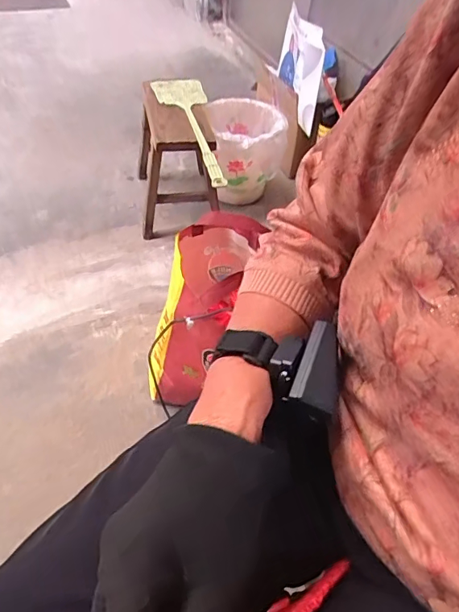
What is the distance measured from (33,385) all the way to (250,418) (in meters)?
0.75

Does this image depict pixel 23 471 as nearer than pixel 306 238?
No

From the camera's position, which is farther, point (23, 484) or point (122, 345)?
point (122, 345)

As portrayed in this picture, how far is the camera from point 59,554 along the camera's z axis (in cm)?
33.0

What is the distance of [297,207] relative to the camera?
15.46 inches

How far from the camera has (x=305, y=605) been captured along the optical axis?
1.067 feet

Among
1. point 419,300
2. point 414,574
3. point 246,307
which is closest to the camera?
point 419,300

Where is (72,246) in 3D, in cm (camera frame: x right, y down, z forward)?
(-39.6, -15.2, 119.4)

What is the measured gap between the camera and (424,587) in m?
0.29

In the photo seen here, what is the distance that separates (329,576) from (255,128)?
3.687 ft

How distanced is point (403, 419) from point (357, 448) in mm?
54

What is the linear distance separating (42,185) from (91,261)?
1.232ft

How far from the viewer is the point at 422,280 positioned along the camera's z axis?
25.3cm

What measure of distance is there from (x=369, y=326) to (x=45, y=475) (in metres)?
0.72

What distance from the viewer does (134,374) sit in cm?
94.1

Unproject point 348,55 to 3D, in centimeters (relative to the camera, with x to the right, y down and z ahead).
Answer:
(33.3, -70.3, 132.2)

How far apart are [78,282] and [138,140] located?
0.66 m

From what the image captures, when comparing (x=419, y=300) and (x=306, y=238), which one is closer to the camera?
(x=419, y=300)

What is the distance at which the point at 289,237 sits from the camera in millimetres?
390

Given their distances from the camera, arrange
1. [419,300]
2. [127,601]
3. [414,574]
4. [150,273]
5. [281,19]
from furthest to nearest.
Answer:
[281,19] > [150,273] > [414,574] > [419,300] > [127,601]

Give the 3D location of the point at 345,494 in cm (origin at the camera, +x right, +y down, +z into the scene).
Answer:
(8.4, 13.7, 34.4)

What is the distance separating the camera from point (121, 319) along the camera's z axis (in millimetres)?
1044

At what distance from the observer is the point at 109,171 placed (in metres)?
1.35
